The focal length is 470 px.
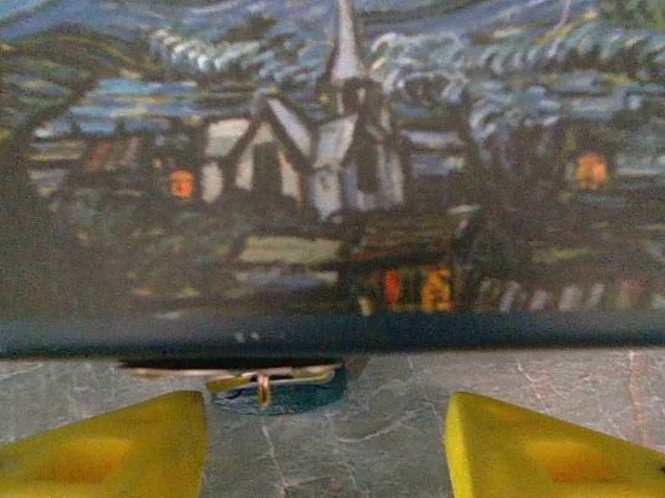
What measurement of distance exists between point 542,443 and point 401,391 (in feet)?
0.13

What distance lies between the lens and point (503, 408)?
0.08 meters

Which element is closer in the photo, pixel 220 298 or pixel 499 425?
pixel 220 298

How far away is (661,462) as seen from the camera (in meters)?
0.07

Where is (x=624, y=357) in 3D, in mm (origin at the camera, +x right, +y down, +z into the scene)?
(66, 25, 108)

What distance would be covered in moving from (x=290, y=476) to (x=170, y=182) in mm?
84

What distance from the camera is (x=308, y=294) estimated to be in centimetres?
4.0

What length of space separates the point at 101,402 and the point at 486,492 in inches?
3.40

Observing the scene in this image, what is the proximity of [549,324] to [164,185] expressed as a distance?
3.5 cm

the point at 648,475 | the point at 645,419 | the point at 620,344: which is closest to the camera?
the point at 620,344

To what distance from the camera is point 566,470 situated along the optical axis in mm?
74

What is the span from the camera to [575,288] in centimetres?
3.9

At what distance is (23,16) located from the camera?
1.88 inches

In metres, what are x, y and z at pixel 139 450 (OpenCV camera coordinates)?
(-0.028, 0.029, 0.068)

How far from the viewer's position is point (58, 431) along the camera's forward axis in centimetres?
7.3

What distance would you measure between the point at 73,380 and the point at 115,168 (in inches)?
3.53

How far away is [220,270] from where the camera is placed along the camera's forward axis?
40 mm

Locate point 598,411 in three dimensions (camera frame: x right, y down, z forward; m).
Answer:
(0.059, 0.036, 0.105)

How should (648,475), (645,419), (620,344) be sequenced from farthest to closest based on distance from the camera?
(645,419), (648,475), (620,344)

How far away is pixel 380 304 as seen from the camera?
0.04 metres

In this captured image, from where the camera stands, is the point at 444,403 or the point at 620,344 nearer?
the point at 620,344

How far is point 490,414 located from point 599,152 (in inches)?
2.13

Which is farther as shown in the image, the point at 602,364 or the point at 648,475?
the point at 602,364
